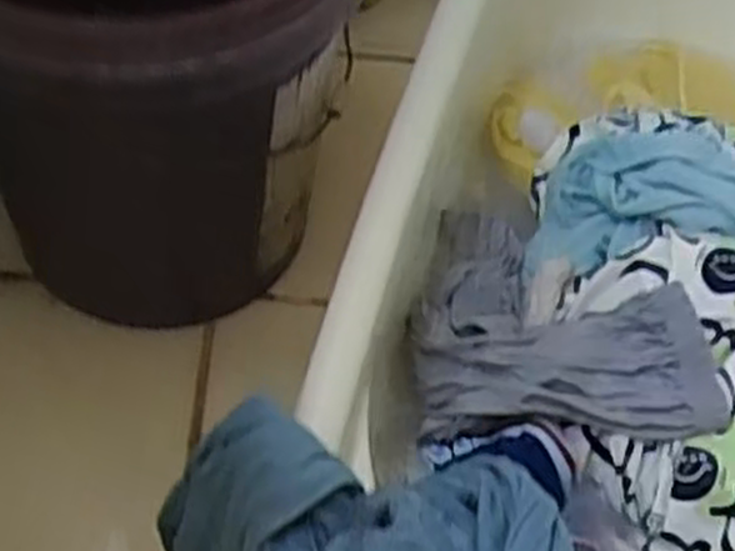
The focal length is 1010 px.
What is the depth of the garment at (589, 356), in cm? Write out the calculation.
Edge pixels: (409, 342), (709, 344)
True size ≈ 21.7 cm
Size in the image = √((709 - 409)² + (344 - 342)²) = 300 px
Depth = focal length × true size / size in the image = 1010 × 21.7 / 300 = 73.1 cm
